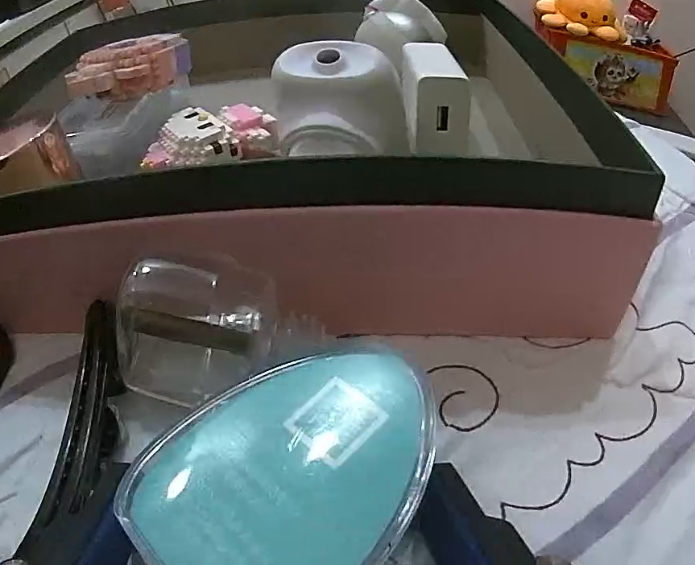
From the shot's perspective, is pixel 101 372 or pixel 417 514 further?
pixel 101 372

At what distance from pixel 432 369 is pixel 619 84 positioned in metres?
1.14

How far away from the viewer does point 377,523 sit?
78mm

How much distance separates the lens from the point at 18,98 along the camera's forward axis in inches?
9.02

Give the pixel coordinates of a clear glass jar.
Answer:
[191, 327]

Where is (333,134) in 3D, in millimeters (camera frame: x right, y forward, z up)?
(-4, 167, 51)

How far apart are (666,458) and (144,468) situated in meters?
0.13

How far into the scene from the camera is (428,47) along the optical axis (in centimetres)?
21.4

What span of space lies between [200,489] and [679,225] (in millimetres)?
208

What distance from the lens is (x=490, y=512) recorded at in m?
0.11

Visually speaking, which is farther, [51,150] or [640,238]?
[51,150]

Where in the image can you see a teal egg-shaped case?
[287,472]

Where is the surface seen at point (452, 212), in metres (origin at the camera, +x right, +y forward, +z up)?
(0.025, 0.117, 0.017)

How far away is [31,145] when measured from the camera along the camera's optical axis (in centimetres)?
15.3

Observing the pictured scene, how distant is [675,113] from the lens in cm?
100.3

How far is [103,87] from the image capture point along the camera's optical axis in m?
0.19

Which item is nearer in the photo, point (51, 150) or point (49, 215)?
point (49, 215)

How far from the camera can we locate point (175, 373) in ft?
0.40

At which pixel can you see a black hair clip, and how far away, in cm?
(82,407), 11.9 cm

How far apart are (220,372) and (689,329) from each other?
154 mm
